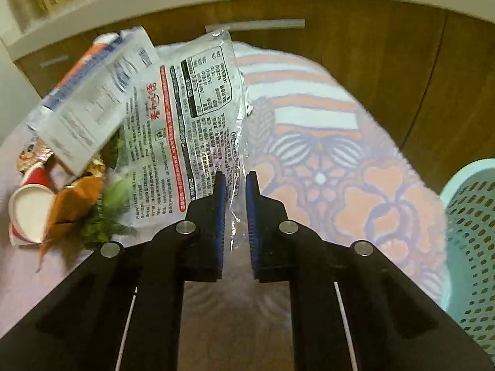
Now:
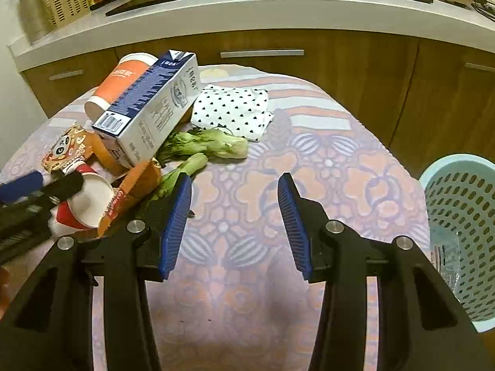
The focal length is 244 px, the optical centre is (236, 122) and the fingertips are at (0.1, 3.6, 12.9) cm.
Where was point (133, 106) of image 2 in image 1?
[61, 97]
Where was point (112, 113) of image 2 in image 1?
[41, 106]
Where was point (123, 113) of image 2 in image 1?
[48, 106]
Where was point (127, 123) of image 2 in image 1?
[48, 118]
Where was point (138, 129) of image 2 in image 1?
[65, 124]
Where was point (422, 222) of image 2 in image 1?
[437, 270]
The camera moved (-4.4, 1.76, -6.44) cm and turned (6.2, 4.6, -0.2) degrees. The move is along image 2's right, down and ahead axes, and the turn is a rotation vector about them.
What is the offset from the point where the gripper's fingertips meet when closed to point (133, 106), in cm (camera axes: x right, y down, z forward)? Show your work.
Same point in image 1: (61, 97)
Lens distortion: too large to triangulate
Depth ≈ 20.1 cm
Right of the camera ≈ -9.1 cm
Down from the camera ≈ -1.4 cm
Offset = (right, down, depth) - fingertips = (-9.1, -1.4, 20.1) - (0.1, 3.6, 12.9) = (-9.2, -5.0, 7.2) cm
Between the fingers? no
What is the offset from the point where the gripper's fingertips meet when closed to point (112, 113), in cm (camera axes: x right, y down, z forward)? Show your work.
Same point in image 1: (41, 106)
Lens distortion: too large to triangulate
Depth ≈ 19.7 cm
Right of the camera ≈ -11.1 cm
Down from the camera ≈ -0.9 cm
Offset = (right, down, depth) - fingertips = (-11.1, -0.9, 19.7) - (0.1, 3.6, 12.9) = (-11.2, -4.5, 6.8) cm
Between the fingers? no
